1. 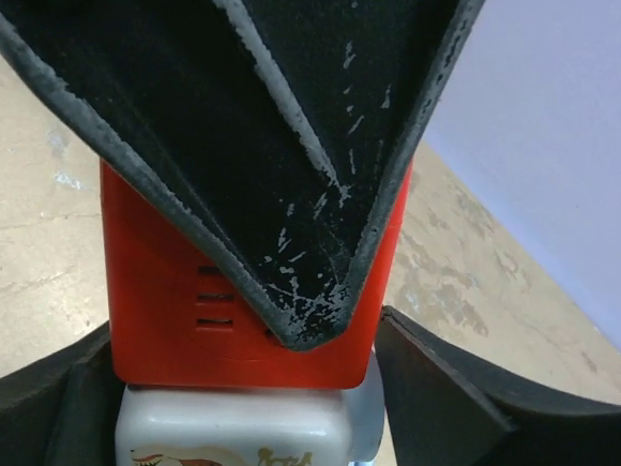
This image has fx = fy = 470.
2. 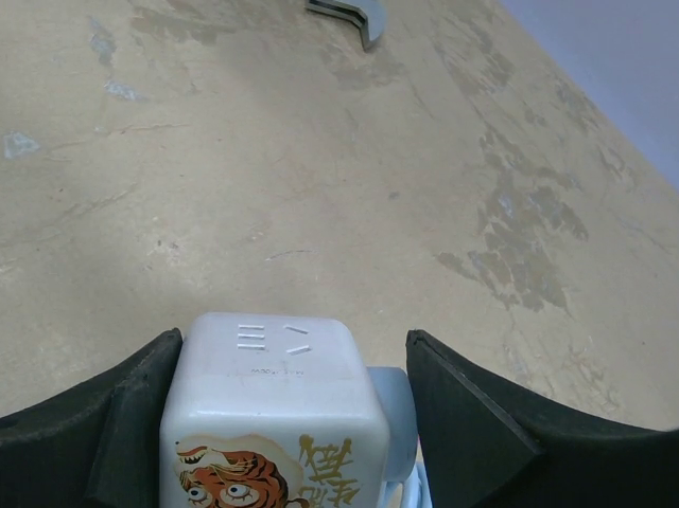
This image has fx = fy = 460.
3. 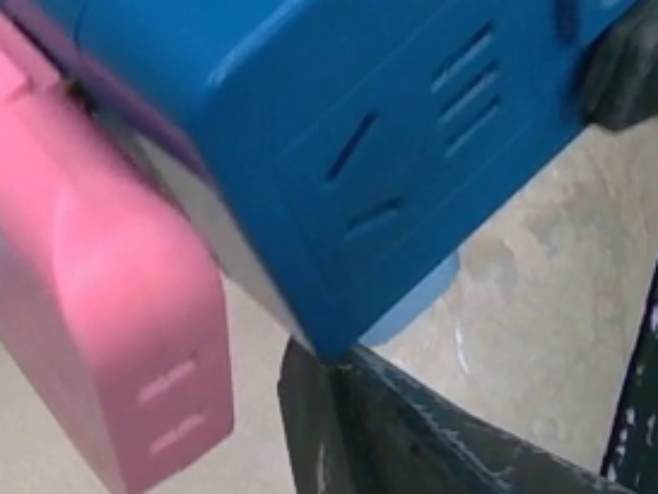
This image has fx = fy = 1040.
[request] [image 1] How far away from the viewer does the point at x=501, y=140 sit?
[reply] about 607 mm
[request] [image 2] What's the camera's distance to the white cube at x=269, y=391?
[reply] about 106 mm
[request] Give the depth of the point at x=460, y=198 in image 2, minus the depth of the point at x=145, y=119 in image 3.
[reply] 274 mm
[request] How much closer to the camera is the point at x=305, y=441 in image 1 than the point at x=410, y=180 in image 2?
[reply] 249 mm
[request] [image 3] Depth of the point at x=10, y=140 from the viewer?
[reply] about 98 mm
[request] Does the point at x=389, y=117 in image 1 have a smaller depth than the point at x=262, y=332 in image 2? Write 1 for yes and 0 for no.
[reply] 1
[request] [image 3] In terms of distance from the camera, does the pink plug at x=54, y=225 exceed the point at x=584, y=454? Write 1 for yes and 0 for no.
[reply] 0
